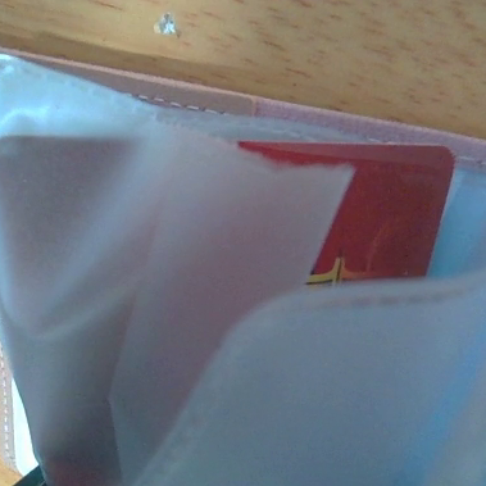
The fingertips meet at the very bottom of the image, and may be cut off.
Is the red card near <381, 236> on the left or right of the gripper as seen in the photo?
right
